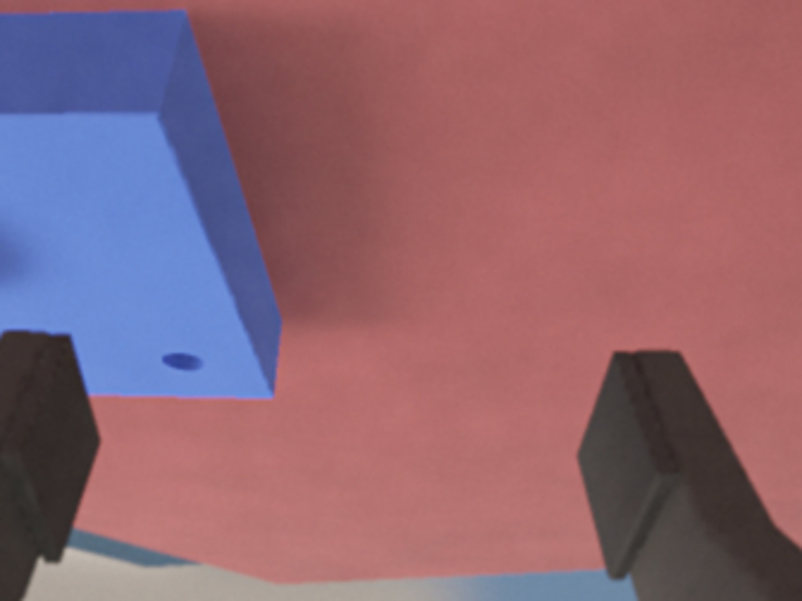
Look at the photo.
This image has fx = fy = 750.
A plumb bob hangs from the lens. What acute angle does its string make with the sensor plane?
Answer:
Approximately 28°
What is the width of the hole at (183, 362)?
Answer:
Approximately 0.011 metres
